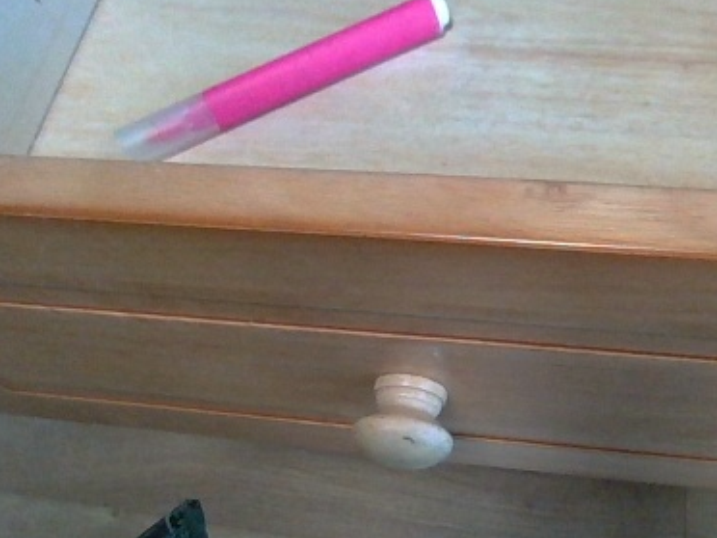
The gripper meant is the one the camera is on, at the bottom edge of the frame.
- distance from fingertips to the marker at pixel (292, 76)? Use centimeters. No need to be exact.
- 23 cm
